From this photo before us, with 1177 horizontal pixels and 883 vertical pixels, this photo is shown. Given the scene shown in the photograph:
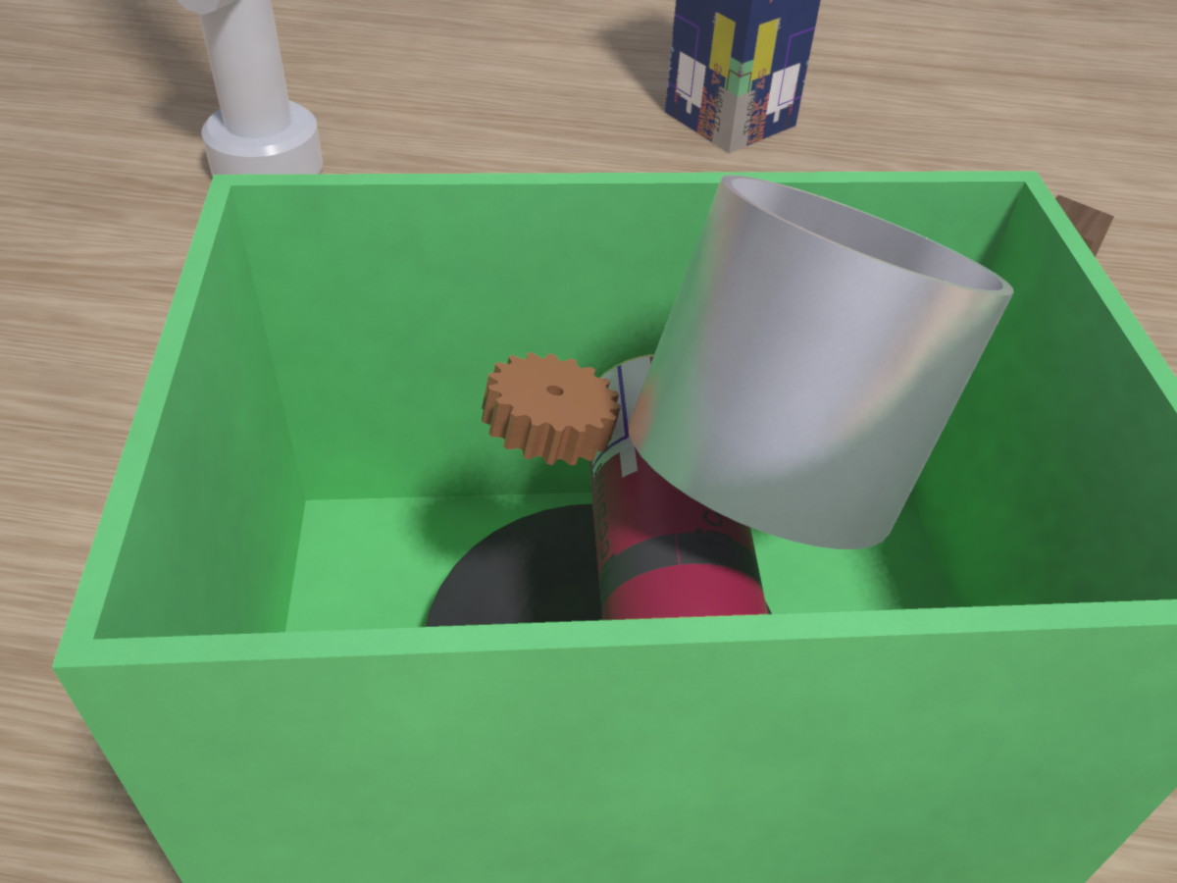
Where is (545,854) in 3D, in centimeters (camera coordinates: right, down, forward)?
(-1.3, 12.6, 31.9)

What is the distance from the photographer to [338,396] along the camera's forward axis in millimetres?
439

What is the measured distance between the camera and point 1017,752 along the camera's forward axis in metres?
0.292

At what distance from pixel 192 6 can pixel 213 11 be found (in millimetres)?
11

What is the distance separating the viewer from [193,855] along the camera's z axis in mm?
303

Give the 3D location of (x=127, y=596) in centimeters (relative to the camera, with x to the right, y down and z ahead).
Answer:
(-11.3, 3.8, 25.7)

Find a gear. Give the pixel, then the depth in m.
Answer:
(550, 408), 0.344 m

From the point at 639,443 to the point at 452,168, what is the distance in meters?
0.432

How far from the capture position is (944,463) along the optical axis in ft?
1.520

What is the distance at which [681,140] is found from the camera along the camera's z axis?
2.386ft

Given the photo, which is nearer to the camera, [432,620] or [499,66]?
[432,620]

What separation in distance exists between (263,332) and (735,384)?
20.9cm

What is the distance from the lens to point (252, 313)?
0.391 meters

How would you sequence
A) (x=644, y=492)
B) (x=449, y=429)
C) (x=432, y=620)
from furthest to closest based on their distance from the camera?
(x=449, y=429) → (x=432, y=620) → (x=644, y=492)

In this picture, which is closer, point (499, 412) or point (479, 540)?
point (499, 412)

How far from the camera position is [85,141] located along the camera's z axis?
0.697 m

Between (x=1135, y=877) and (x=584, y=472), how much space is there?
0.267 metres

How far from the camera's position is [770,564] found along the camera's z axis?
46.8 cm
